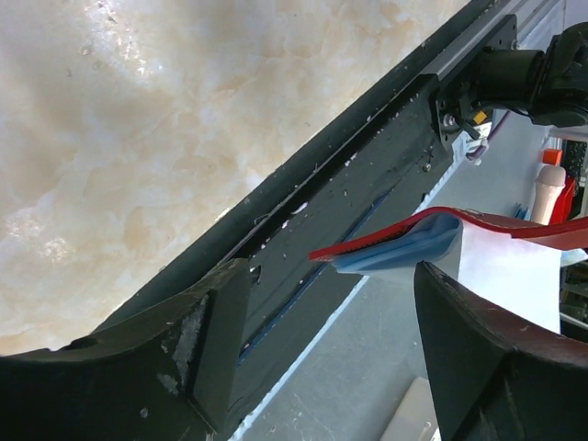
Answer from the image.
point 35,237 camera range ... 188 mm
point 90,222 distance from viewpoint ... 202 mm
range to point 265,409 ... 330 mm
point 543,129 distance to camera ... 675 mm
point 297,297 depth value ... 321 mm
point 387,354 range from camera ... 466 mm
